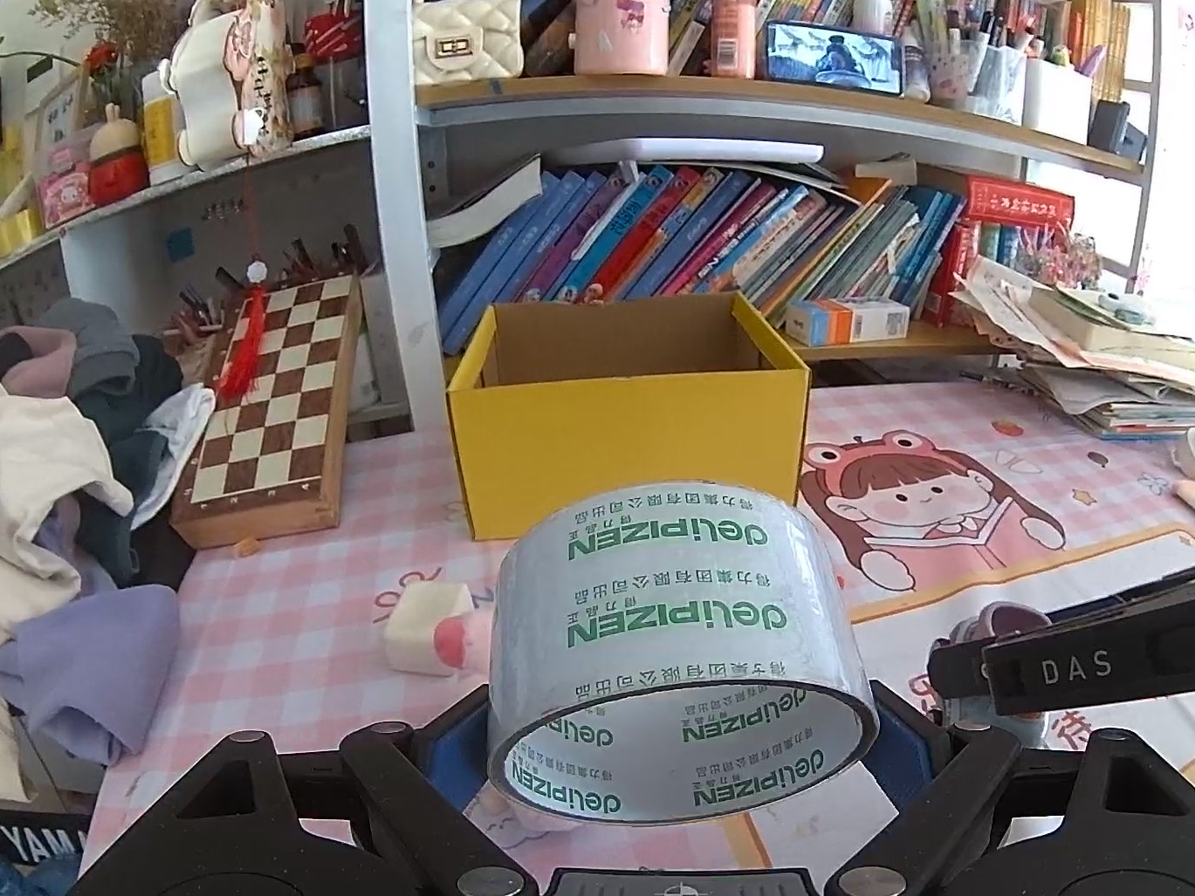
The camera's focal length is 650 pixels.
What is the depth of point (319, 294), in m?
0.54
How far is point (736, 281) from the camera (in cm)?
70.4
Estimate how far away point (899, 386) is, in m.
0.72
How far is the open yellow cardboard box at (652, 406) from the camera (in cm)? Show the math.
True size ~ 23.9 cm
Opposite edges: (452, 427), (809, 391)
Size in pixels = sqrt((809 - 452)**2 + (427 - 391)**2) = 359 px
Distance = focal length * true size / size in pixels = 650 * 23.9 / 359 = 43.3 cm
